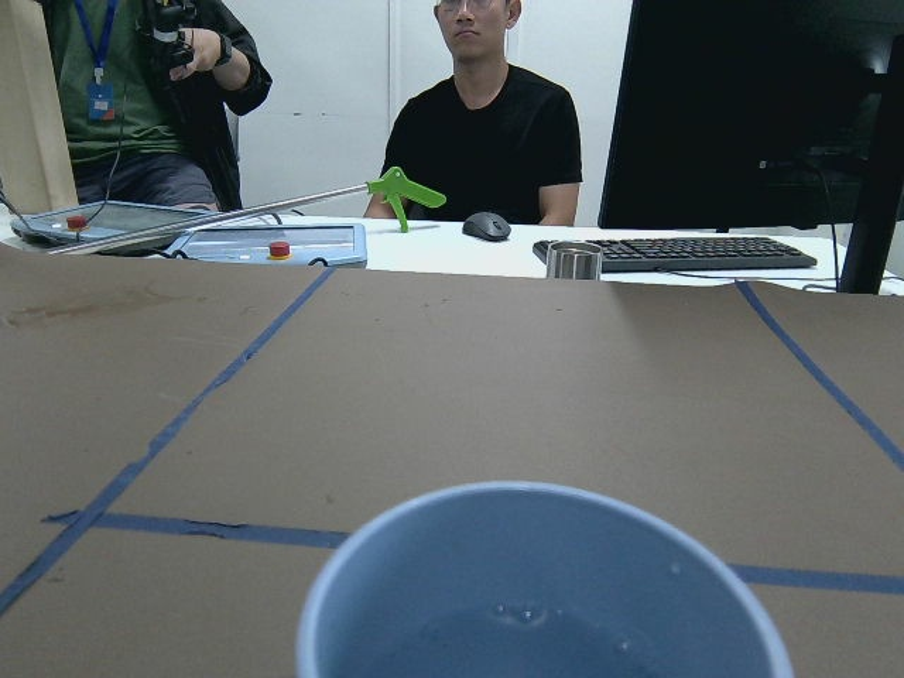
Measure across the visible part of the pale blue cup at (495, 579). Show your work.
Physical size ≈ 7.7 cm
Edges: (317, 579), (739, 579)
Apparent size = 739 − 317 = 422 px
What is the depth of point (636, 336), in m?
0.51
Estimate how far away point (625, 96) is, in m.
0.63
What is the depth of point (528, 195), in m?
1.51
